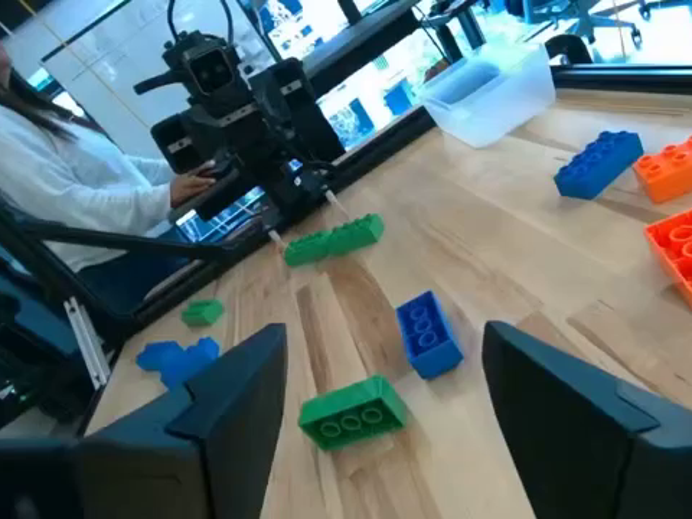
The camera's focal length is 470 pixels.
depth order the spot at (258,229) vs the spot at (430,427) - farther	spot at (258,229)
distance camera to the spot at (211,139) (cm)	51
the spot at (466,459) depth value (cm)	26
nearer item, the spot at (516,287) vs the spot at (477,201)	spot at (516,287)
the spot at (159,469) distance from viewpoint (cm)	5
